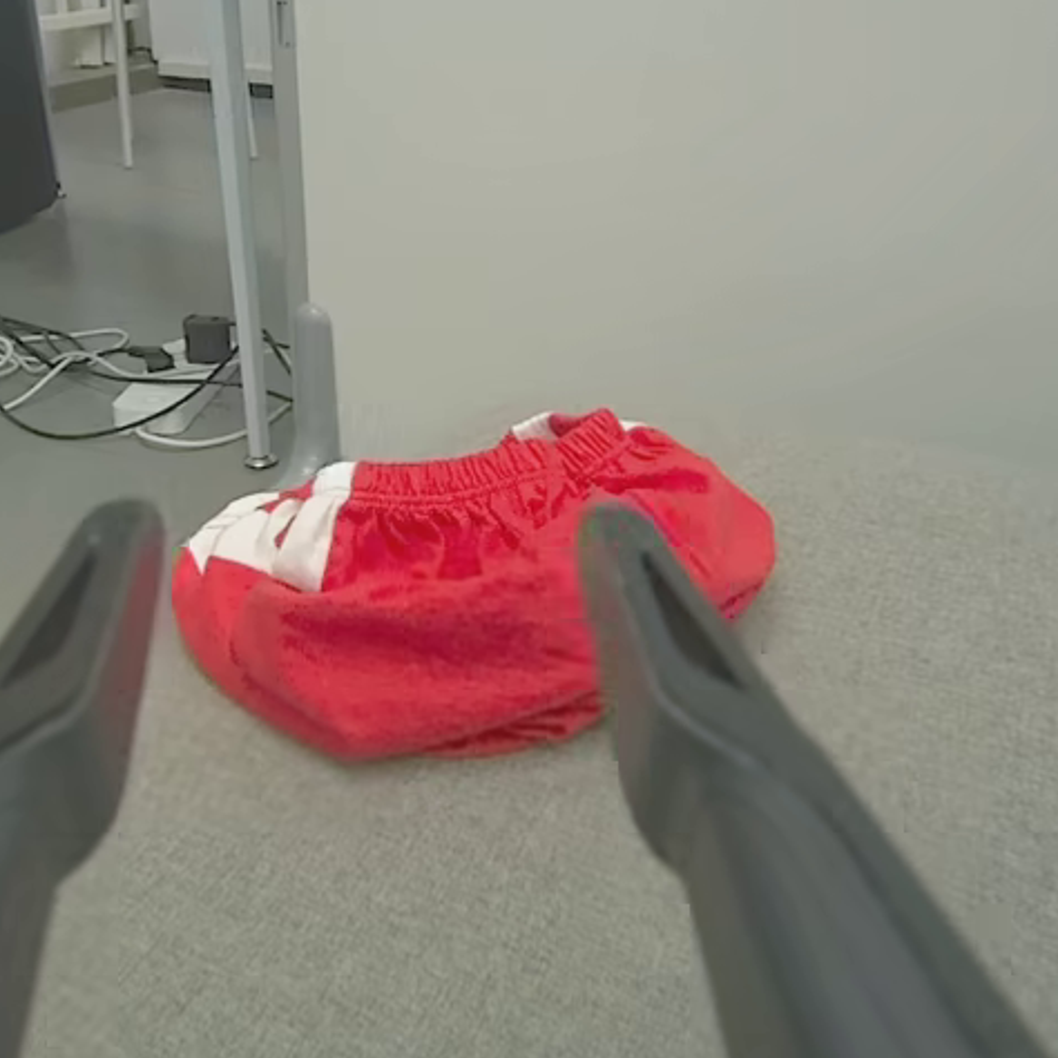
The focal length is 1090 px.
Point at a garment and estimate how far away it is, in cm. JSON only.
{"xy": [447, 606], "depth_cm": 29.7}
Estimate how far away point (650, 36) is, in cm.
75.7
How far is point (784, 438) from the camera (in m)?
0.499
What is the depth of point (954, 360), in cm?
73.8
